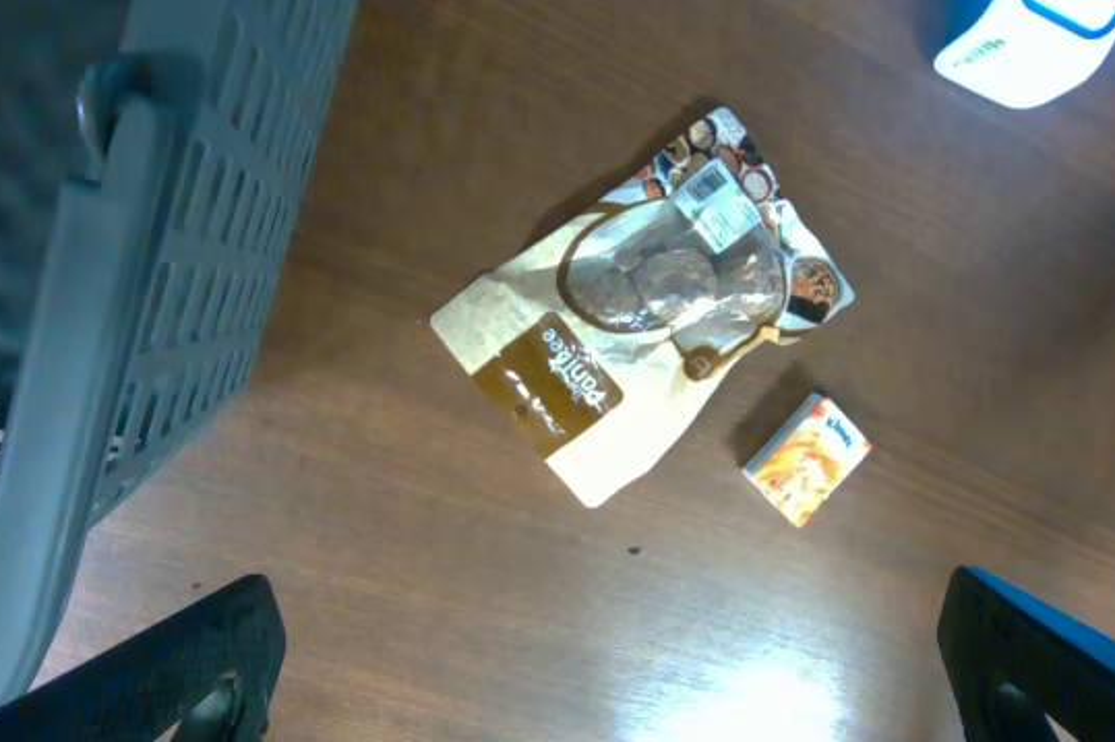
Length of the packet @ (598,335) (longest side), in centimetres? Tell me briefly.
=> Approximately 22.4 cm.
Does a 20 cm opening suffice to grasp the packet @ (598,335) across its width? Write 1 for yes and 0 for no.
=> 1
